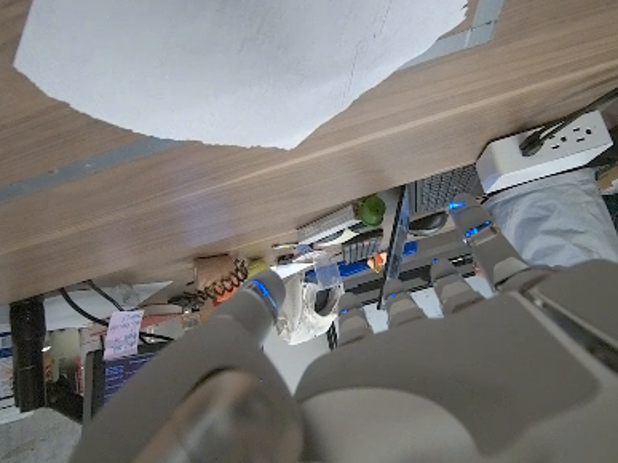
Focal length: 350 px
Prompt: Next: the point at (249, 34) or the point at (288, 358), which is closer to the camera?
Response: The point at (249, 34)

Prompt: please estimate depth for the point at (396, 178)
(Unit: millimeters)
Response: 475 millimeters

Prompt: distance camera the point at (39, 423)
(Unit: millimeters)
Response: 1200 millimeters

Prompt: Measure how far the point at (122, 133) and the point at (39, 423) are from each other. (Unit: millimeters)
Response: 1327 millimeters

Prompt: depth from camera for the point at (348, 165)
(Unit: millimeters)
Response: 401 millimeters

Prompt: Which object has the greater depth, the point at (353, 214) or the point at (122, 133)?
Response: The point at (353, 214)

Prompt: What's the as-the-crow-flies distance from the point at (348, 165) to the point at (396, 178)? (Unit: millimeters)
Response: 105 millimeters

